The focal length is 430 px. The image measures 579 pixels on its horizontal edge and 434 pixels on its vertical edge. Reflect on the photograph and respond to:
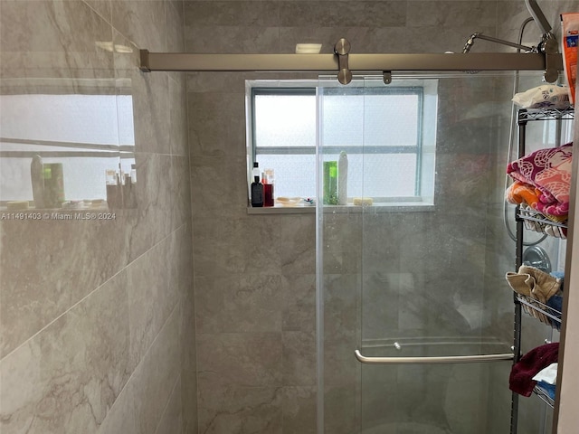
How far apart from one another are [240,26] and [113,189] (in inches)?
49.2

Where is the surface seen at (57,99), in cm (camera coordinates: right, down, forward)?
(-43, -22, 80)

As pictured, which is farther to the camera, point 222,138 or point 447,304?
point 222,138

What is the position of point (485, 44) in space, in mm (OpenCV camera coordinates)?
(927, -815, 2049)

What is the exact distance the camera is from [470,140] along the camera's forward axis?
1567 millimetres

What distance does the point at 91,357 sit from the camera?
0.95 m

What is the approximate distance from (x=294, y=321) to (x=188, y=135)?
1067 mm

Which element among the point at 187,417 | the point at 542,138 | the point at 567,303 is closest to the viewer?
the point at 567,303

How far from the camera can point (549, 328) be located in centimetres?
152

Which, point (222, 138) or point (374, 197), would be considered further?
point (222, 138)

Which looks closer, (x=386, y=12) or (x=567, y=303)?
(x=567, y=303)

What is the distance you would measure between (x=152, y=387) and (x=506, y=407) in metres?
1.32

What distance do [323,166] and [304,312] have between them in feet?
2.99

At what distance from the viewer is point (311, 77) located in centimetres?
210

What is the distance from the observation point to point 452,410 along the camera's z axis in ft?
5.57

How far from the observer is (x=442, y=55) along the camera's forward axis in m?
1.25

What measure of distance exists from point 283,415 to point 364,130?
1563mm

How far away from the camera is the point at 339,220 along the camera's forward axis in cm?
160

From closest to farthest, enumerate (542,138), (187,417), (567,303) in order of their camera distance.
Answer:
1. (567,303)
2. (542,138)
3. (187,417)

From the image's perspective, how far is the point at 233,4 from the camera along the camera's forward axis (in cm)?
200

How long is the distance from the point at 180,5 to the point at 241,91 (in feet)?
1.47

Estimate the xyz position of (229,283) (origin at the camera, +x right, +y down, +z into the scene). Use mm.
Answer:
(-304, 336, 2188)

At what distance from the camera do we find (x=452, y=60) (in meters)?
1.26
